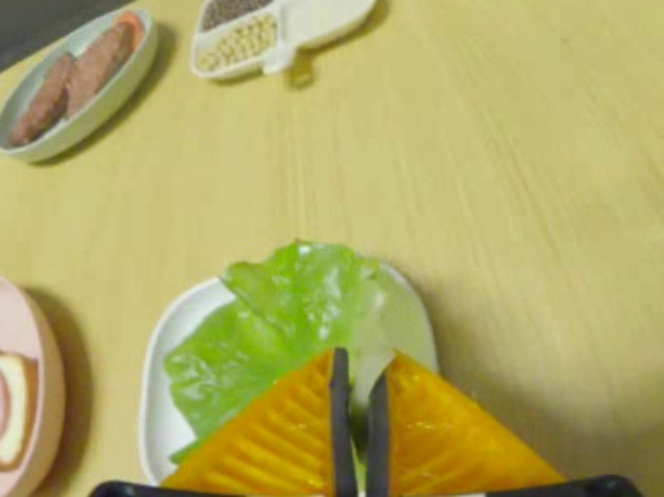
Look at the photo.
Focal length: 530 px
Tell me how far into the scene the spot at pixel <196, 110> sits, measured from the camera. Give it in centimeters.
37.8 centimeters

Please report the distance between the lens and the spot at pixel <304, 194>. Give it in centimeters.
28.9 centimeters

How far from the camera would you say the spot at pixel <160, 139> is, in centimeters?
37.6 centimeters

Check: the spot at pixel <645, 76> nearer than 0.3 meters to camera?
yes

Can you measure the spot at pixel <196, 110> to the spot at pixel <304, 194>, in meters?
0.150 meters

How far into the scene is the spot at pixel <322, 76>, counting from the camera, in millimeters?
338 millimeters

